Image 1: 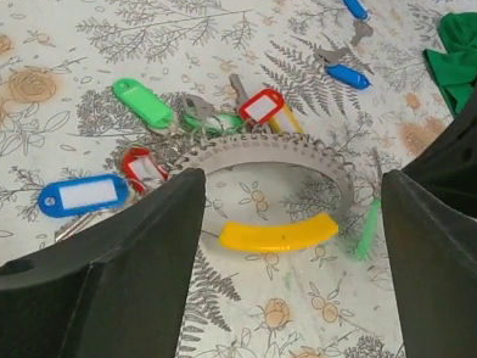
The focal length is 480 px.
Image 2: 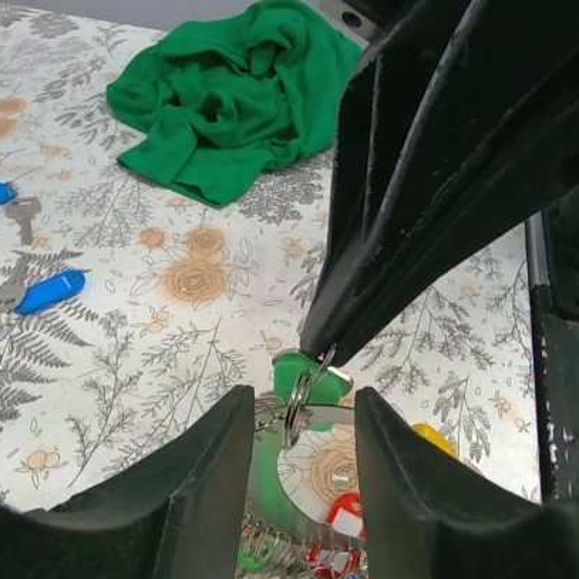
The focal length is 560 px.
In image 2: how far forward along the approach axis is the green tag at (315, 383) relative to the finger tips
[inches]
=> Something like 0.3 inches.
